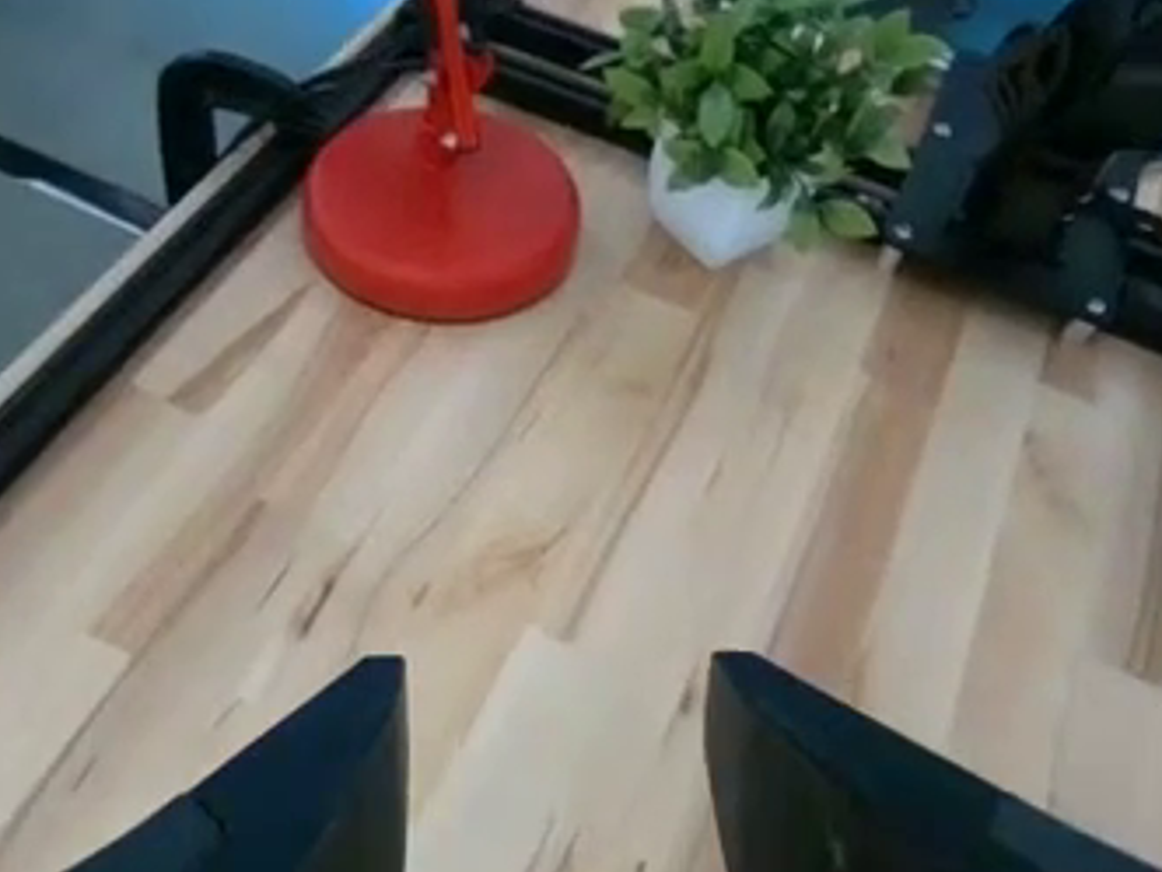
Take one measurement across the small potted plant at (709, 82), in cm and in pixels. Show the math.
True size ≈ 13.2 cm
Endpoints: (622, 35), (853, 160)
Size in the image = sqrt((853 - 622)^2 + (160 - 35)^2) = 263 px
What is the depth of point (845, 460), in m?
0.551
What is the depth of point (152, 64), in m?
2.089
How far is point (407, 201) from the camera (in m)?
0.591
